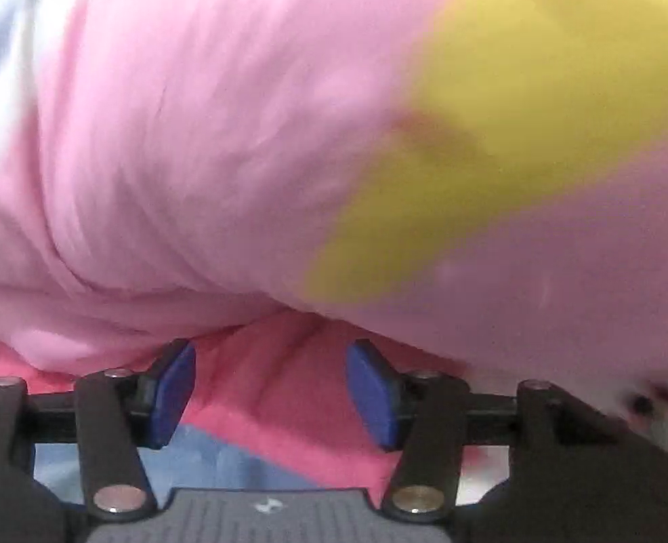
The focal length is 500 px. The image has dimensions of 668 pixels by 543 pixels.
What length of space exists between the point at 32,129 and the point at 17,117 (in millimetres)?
17

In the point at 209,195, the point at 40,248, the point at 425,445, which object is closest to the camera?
the point at 425,445

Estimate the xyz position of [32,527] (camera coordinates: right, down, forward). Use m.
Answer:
(-0.033, 0.030, 0.045)

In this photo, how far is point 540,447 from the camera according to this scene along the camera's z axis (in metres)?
0.070

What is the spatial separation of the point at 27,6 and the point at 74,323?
0.627ft

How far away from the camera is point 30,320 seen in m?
0.289

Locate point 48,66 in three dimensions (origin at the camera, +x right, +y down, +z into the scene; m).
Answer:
(-0.109, -0.079, 0.162)

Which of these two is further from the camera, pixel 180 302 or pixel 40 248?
pixel 180 302

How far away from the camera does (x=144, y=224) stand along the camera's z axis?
17.2 cm

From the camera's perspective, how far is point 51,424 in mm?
80

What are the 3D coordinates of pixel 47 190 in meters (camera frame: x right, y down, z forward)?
(-0.119, -0.033, 0.186)

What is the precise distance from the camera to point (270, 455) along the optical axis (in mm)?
235

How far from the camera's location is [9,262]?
0.241m

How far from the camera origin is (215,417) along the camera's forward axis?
0.257 metres

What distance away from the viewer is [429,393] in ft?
0.314

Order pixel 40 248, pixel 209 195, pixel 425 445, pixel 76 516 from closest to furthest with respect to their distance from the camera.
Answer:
pixel 76 516, pixel 425 445, pixel 209 195, pixel 40 248

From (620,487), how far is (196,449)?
0.737 feet

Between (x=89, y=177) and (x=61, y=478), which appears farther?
(x=61, y=478)

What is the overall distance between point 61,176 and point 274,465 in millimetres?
162

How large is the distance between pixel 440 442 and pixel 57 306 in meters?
0.277

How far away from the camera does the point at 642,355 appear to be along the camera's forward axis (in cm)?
15.1

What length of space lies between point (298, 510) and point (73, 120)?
0.157m

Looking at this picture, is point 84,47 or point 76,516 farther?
point 84,47
